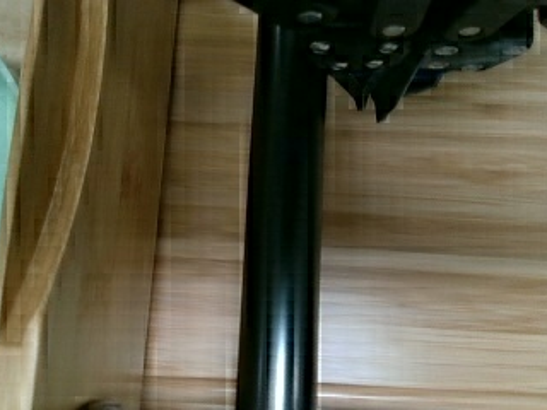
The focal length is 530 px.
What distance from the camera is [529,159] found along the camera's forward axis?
0.221 metres

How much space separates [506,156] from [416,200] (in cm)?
4.3

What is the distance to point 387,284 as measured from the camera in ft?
0.694

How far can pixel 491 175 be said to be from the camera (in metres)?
0.220

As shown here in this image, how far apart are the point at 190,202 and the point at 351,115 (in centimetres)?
7.7

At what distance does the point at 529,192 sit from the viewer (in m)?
0.218

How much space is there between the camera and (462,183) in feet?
0.719

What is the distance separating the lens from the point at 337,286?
21.2 centimetres

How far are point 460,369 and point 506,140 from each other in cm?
9.5

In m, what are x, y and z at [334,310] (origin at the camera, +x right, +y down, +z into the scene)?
(0.024, 0.042, 0.210)

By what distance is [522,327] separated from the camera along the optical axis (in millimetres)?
209

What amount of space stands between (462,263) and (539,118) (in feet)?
0.232

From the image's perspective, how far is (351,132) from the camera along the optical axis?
0.222 metres

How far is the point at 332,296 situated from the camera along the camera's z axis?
0.211 m

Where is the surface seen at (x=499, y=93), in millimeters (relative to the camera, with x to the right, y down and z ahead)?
(96, -48, 226)

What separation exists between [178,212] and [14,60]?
0.317 feet

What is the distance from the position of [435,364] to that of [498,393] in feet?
0.085

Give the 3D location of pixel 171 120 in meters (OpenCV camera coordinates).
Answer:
(-0.043, -0.036, 0.222)
